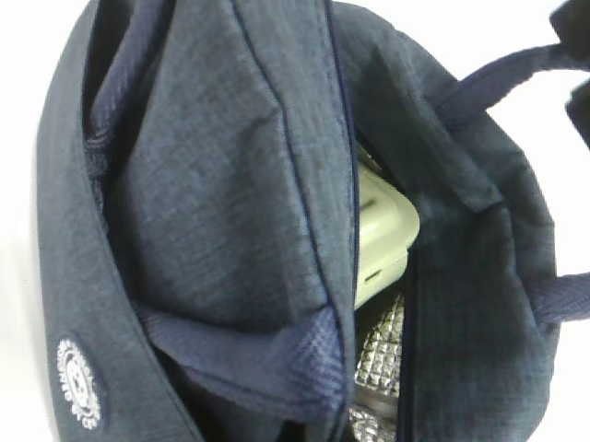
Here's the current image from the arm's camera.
Point [536, 40] appears at a camera distance of 502 millimetres.
Out of point [566, 377] and point [36, 79], closest to the camera is point [36, 79].
Judging by eye, point [27, 73] is 294 millimetres from the camera.
